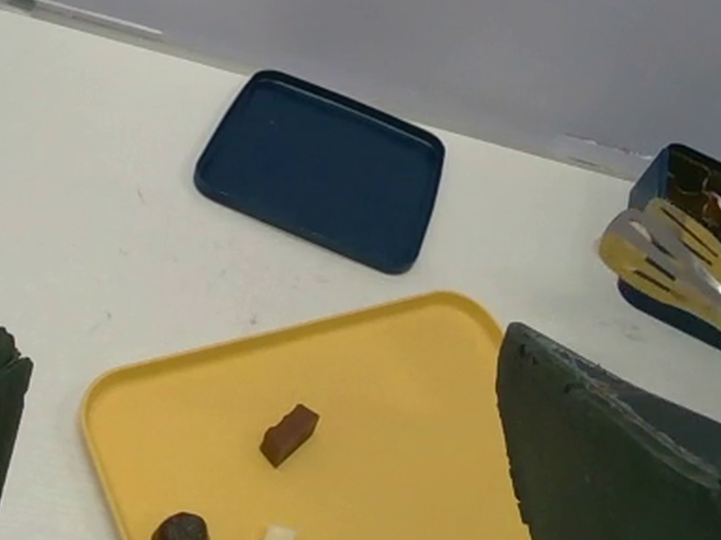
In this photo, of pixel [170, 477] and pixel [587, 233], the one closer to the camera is pixel [170, 477].
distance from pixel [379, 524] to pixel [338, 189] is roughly 28.7 cm
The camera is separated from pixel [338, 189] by 66.3 cm.
